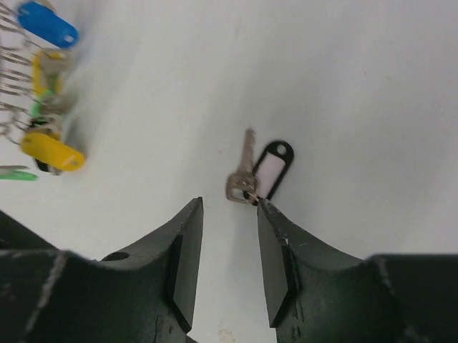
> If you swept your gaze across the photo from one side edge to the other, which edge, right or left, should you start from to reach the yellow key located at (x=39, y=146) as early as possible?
Left
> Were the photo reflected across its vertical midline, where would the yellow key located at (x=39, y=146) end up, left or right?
Right
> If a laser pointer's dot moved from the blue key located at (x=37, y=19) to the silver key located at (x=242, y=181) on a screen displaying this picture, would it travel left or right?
Right
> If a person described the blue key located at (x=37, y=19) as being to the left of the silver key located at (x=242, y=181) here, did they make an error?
No
